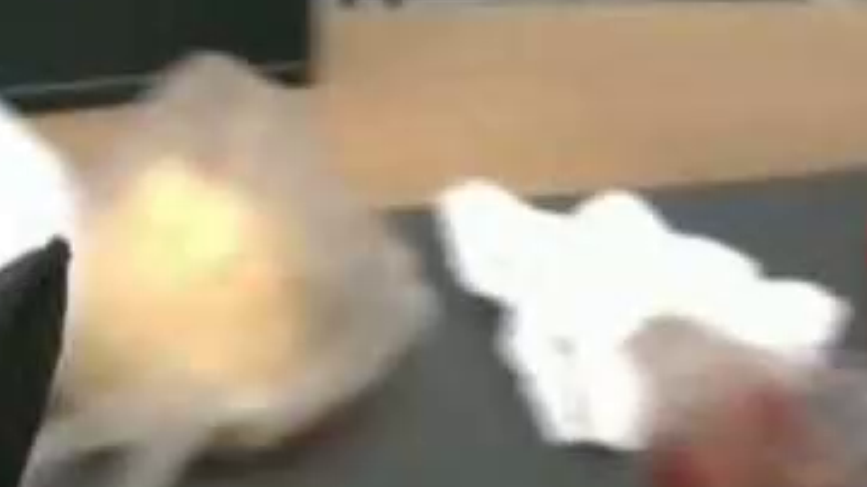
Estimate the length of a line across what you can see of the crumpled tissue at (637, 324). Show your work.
True span ≈ 8.6 cm
Edge pixels: (628, 452), (647, 200)
Span in the image = sqrt((647 - 628)^2 + (452 - 200)^2) = 253 px
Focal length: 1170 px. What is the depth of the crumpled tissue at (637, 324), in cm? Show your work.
Depth = focal length * true span / span in the image = 1170 * 8.6 / 253 = 39.8 cm
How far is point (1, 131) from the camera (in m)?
0.24
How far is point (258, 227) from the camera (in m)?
0.32
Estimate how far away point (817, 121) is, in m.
0.62
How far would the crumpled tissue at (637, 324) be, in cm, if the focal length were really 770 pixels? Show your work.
Depth = focal length * true span / span in the image = 770 * 8.6 / 253 = 26.2 cm
